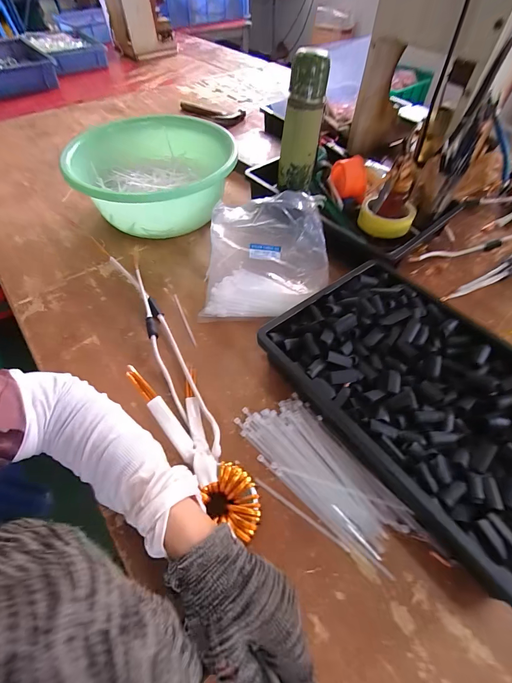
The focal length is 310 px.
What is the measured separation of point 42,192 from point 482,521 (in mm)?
940

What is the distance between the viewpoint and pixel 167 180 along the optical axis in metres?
0.627

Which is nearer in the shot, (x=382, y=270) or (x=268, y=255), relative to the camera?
(x=382, y=270)

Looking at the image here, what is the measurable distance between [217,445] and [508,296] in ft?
1.772

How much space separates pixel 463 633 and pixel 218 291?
474 millimetres

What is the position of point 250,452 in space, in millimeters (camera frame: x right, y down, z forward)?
(-7, 134, 368)

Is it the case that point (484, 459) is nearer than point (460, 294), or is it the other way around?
point (484, 459)

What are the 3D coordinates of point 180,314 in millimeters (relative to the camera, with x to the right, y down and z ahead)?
(-123, -43, 494)

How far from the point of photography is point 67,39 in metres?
1.257

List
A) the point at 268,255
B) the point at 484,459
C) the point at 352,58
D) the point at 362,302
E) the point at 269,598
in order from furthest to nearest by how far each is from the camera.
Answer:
the point at 352,58 > the point at 268,255 > the point at 362,302 > the point at 484,459 > the point at 269,598

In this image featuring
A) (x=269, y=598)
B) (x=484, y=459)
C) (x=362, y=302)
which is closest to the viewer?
(x=269, y=598)

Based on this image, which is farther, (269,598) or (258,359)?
(258,359)

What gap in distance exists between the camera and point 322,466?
0.353 meters

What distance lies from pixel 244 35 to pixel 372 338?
2376mm

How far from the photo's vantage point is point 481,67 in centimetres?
49.0

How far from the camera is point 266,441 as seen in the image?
0.371 metres

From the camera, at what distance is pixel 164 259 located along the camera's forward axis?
57.1 cm

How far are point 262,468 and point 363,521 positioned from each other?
0.389ft

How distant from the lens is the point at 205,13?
159.2 cm

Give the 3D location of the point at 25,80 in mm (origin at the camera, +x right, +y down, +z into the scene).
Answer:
(-801, -907, 1062)

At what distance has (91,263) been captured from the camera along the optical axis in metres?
0.551

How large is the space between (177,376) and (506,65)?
0.720 m

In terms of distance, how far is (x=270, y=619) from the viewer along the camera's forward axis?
0.671 ft
